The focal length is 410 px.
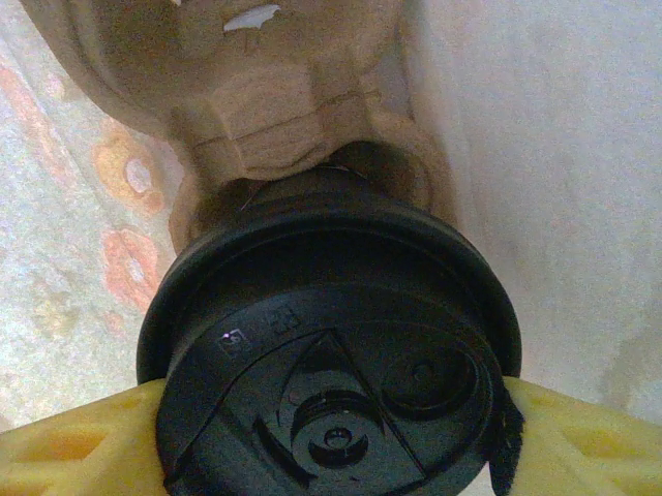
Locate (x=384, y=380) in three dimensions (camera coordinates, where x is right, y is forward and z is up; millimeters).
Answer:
(11, 76, -25)

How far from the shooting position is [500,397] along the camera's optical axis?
0.081m

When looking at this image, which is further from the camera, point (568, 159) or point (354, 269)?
point (568, 159)

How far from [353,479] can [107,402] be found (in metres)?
0.052

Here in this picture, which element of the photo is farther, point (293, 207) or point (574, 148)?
point (574, 148)

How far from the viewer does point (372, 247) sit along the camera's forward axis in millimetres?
78

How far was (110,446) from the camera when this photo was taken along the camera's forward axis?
6.4 centimetres

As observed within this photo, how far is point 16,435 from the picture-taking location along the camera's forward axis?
67 millimetres

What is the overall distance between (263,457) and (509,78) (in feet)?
0.473

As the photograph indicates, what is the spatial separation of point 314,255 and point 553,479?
53mm

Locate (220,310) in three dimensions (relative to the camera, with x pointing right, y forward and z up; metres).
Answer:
(-0.018, 0.070, -0.011)

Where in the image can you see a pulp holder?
(259, 93)

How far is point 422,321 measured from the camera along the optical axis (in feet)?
0.229

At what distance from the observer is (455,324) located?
0.236 ft

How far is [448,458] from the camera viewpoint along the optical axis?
8.5 cm

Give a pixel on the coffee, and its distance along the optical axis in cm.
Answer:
(331, 341), 7.0 cm

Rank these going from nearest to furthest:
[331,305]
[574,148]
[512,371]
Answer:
[331,305], [512,371], [574,148]

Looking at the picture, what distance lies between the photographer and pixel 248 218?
0.078 meters

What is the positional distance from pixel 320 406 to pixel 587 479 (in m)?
0.041
